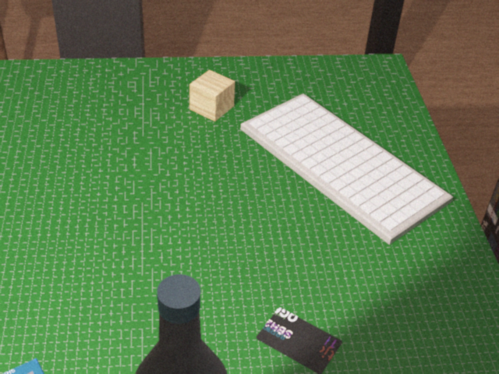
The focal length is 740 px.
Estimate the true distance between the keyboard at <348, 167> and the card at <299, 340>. 11.7 in
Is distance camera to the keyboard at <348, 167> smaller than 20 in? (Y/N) N
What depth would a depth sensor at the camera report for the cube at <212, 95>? 43.5 in
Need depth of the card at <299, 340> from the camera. 33.2 in
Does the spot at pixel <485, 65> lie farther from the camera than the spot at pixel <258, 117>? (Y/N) Y
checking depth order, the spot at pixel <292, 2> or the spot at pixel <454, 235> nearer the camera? the spot at pixel <454, 235>
